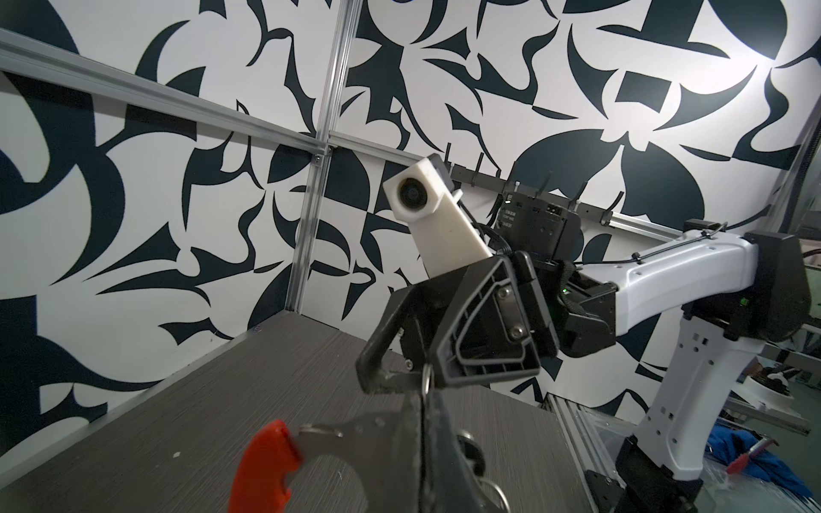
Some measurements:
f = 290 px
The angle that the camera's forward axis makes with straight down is 76 deg.
